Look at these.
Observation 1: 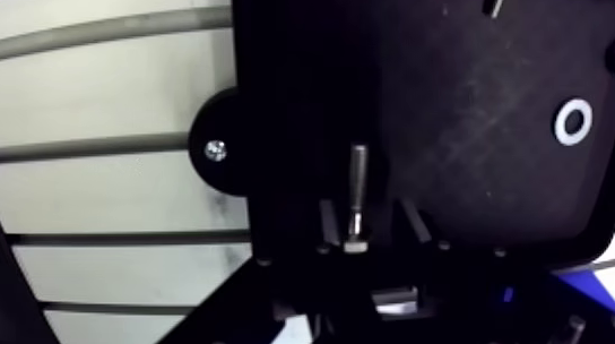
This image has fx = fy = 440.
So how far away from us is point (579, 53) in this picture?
About 162 mm.
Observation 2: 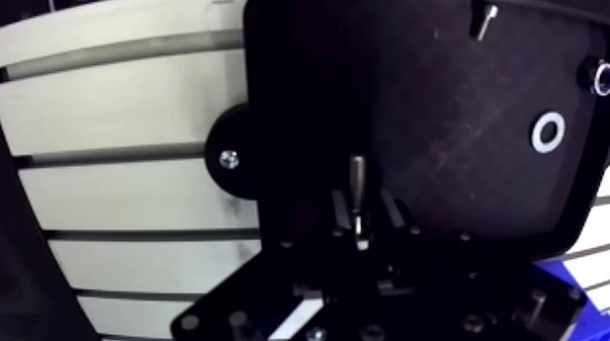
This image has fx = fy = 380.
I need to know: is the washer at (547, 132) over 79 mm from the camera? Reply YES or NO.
YES.
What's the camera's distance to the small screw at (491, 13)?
About 136 mm.
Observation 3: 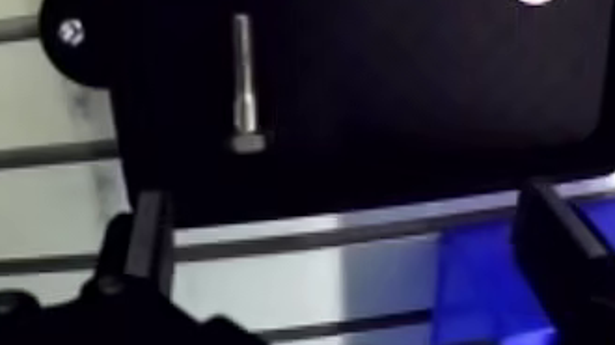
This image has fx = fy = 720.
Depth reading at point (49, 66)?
About 236 mm.
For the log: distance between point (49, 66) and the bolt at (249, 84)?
About 71 mm.
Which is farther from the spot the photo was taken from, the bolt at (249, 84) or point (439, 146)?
Point (439, 146).
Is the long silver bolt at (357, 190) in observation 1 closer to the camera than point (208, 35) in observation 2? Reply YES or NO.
NO.
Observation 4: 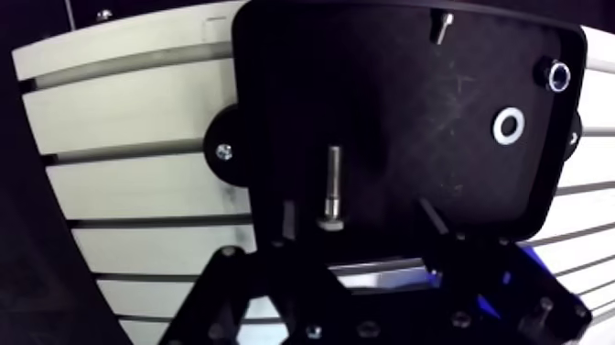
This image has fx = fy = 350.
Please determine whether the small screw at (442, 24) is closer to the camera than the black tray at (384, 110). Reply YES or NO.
YES.
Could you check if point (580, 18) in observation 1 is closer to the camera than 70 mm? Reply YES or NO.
NO.
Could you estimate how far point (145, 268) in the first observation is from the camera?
About 205 mm.
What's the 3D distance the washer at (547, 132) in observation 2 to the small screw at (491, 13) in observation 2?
About 78 mm.
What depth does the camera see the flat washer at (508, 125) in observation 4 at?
About 180 mm.
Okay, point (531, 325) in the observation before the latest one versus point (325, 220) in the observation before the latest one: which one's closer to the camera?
Point (531, 325) in the observation before the latest one.
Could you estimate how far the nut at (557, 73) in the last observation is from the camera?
About 157 mm.
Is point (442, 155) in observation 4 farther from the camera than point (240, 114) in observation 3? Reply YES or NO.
NO.
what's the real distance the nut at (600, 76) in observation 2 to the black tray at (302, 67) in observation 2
About 157 mm.
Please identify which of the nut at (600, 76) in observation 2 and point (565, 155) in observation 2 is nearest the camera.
The nut at (600, 76) in observation 2.
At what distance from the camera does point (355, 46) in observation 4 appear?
About 159 mm.
